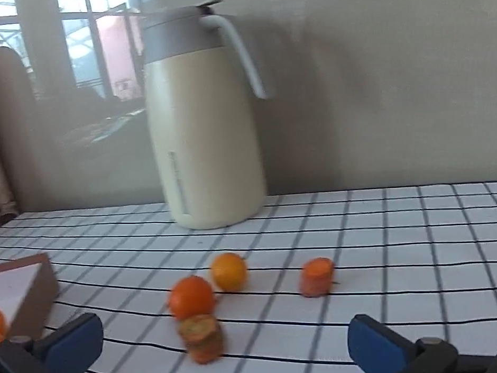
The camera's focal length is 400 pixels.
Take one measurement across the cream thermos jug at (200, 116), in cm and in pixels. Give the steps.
True span ≈ 12.6 cm
Opposite edges: (149, 127), (249, 107)
Span in pixels = √((249 - 149)² + (127 - 107)²) = 102 px
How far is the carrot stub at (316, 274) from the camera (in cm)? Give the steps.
True span ≈ 3.1 cm
Opposite edges: (316, 258), (316, 296)
Span in pixels = 296 - 258 = 38 px
Distance from the camera = focal length · true span / span in pixels = 400 · 3.1 / 38 = 32.6 cm
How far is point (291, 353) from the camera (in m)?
0.264
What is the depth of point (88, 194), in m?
0.734
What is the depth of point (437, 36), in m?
0.420
